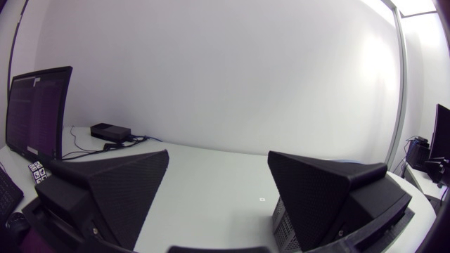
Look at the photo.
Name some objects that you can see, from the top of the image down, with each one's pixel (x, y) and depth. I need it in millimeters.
1. black rectangular box: [102, 131], 695 mm
2. gray mesh basket: [284, 233], 249 mm

